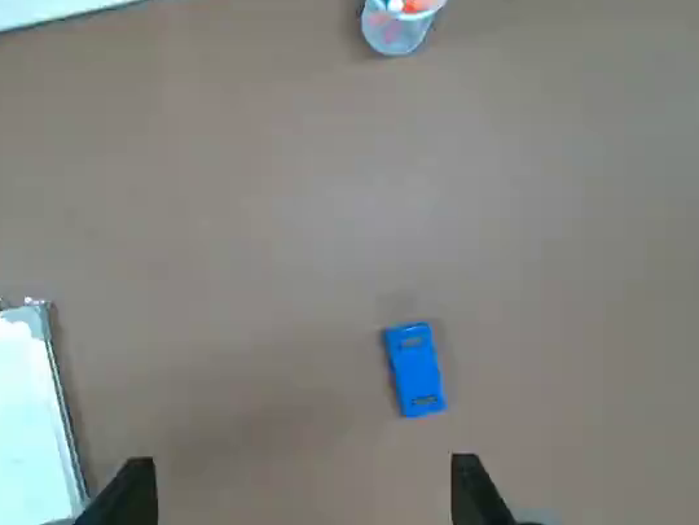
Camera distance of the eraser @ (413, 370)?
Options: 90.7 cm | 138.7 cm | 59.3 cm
59.3 cm
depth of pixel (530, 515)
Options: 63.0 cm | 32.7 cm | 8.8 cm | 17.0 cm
63.0 cm
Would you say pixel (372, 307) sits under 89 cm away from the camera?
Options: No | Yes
Yes
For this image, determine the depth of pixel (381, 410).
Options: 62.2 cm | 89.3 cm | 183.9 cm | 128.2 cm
62.2 cm
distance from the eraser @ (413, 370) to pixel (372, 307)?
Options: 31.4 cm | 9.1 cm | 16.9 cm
9.1 cm
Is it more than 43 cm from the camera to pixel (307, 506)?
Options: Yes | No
Yes
